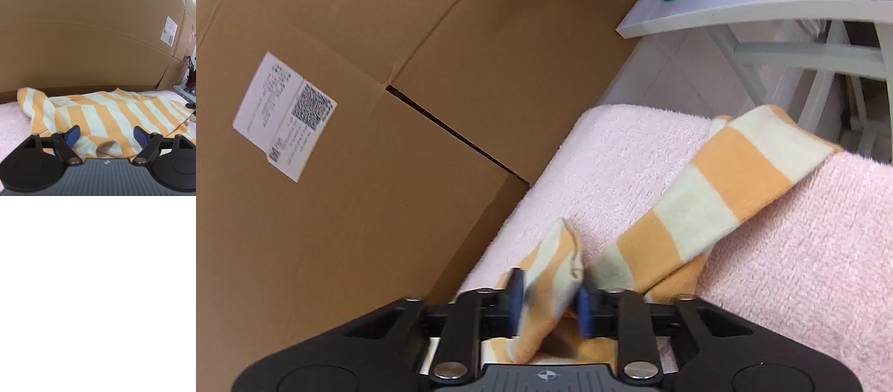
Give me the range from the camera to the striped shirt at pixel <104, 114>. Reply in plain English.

The distance between the camera and the striped shirt at pixel <104, 114> comes out to 17.8 centimetres.

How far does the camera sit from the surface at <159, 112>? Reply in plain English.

The surface at <159, 112> is at a depth of 22.4 centimetres.

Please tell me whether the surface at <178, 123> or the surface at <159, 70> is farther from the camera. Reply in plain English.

Of the surface at <178, 123> and the surface at <159, 70>, the one farther from the camera is the surface at <159, 70>.

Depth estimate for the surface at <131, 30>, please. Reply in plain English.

From the lens, the surface at <131, 30> is about 21.8 centimetres away.

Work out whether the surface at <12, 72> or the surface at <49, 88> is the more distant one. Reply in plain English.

Comparing the surface at <12, 72> with the surface at <49, 88>, the object at greater depth is the surface at <49, 88>.

